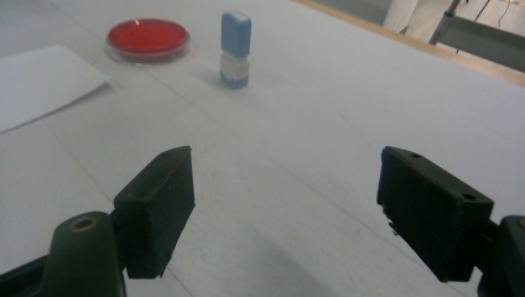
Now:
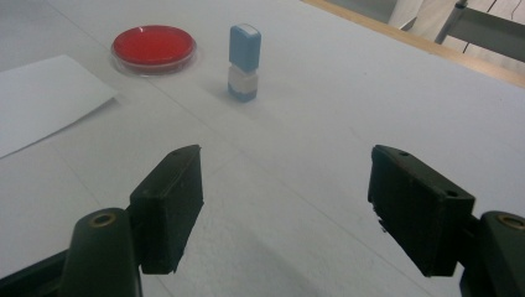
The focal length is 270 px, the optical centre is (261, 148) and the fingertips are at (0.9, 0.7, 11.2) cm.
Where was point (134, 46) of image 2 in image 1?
[128, 36]
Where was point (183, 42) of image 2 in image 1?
[177, 33]
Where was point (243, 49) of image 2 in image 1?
[234, 35]
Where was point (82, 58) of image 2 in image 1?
[77, 48]
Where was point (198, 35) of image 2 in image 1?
[193, 29]
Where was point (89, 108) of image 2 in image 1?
[83, 91]
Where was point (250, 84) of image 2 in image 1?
[241, 71]
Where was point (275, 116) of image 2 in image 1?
[266, 102]
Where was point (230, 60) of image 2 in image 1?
[222, 47]
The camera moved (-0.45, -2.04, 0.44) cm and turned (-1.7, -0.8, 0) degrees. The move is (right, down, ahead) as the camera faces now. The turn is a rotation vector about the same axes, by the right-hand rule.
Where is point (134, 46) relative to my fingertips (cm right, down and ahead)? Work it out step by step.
Match in image 1: (128, 36)
Lens distortion: small
Corrected for the turn = (128, 36) rotated by (1.7, 0.8, 0) degrees = (131, 27)
Disparity in y = 27 - 46 = -19 px
Pixels from centre = 27 - 148 = -121 px
Depth = (focal length × move down - pixels from centre × move ahead) / disparity = (270 × (-2.04) - (-121) × 0.44) / (-19) = (-550.8 - (-53.24)) / (-19) = -497.56 / (-19) = 26.2 cm
Right of the camera ≈ -12.5 cm
Down from the camera ≈ -10.0 cm
Offset = (right, down, depth) - fingertips = (-12.5, -10.0, 26.2) - (0.9, 0.7, 11.2) = (-13.4, -10.7, 15.0) cm
If I closed now, would that point be between the fingertips? no
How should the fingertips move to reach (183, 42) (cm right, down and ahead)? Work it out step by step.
Match in image 1: (177, 33)
Lens distortion: small
Corrected for the turn = (177, 33) rotated by (1.7, 0.8, 0) degrees = (180, 24)
Disparity in y = 24 - 42 = -18 px
Pixels from centre = 24 - 148 = -124 px
Depth = (focal length × move down - pixels from centre × move ahead) / disparity = (270 × (-2.04) - (-124) × 0.44) / (-18) = (-550.8 - (-54.56)) / (-18) = -496.24 / (-18) = 27.6 cm
Right of the camera = (x - centre x) × depth / focal length = (183 - 261) × 27.6 / 270 = -8.0 cm
Down from the camera = (y - centre y) × depth / focal length = (42 - 148) × 27.6 / 270 = -10.8 cm
Offset = (right, down, depth) - fingertips = (-8.0, -10.8, 27.6) - (0.9, 0.7, 11.2) = (-8.9, -11.5, 16.4) cm
If I closed now, would that point be between the fingertips? no
